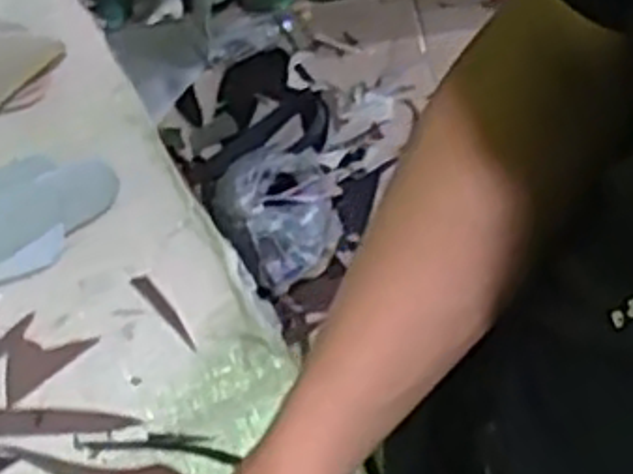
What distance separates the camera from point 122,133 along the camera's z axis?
87.4 cm

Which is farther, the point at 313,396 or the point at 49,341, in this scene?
the point at 49,341

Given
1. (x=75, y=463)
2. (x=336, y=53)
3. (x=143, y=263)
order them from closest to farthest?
(x=75, y=463) < (x=143, y=263) < (x=336, y=53)

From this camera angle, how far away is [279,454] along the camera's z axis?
18.79 inches

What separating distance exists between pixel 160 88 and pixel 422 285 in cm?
132.7

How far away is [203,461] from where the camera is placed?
732 millimetres

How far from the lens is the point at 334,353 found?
48.3cm

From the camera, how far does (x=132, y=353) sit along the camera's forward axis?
0.774 metres

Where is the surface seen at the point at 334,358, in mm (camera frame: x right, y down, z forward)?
(7, 53, 482)

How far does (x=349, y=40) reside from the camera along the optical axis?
180.5 cm

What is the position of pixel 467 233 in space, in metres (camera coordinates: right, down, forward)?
(0.063, -0.002, 0.470)

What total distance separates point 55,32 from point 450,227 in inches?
20.83

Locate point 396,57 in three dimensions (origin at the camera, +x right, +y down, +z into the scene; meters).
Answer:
(0.127, -0.289, 1.759)

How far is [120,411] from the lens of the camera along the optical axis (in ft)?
2.462

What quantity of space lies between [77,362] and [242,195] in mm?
691

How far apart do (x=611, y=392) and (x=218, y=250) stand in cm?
46.8

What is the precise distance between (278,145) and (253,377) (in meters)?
0.931

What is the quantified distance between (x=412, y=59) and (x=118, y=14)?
502 millimetres

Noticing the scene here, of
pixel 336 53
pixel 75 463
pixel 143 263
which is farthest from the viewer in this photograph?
pixel 336 53

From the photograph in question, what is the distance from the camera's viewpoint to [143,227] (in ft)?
2.698

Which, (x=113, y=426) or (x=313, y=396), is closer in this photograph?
(x=313, y=396)

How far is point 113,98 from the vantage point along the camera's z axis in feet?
2.941
